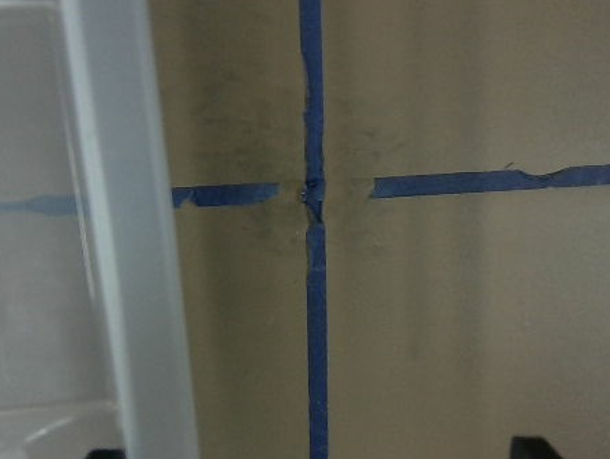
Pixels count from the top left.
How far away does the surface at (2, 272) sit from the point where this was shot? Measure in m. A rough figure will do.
Somewhere near 0.30 metres.
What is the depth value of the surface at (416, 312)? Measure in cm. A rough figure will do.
About 33 centimetres from the camera.
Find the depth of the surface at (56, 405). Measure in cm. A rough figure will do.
About 32 centimetres.
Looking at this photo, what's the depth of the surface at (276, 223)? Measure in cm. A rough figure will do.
Approximately 31 centimetres.
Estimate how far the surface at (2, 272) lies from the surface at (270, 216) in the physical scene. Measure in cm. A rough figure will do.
Estimated: 13 centimetres.
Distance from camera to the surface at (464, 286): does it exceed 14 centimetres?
yes
